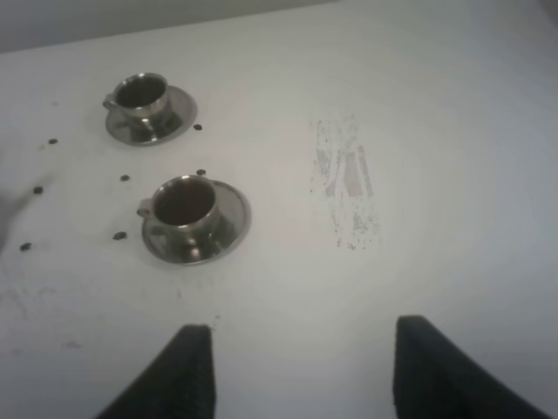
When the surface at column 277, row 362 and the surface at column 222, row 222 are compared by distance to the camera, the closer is the surface at column 277, row 362.
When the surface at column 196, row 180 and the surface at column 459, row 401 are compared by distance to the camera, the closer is the surface at column 459, row 401.
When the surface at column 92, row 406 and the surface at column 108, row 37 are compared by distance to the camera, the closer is the surface at column 92, row 406.
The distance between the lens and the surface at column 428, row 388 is 9.6 cm.
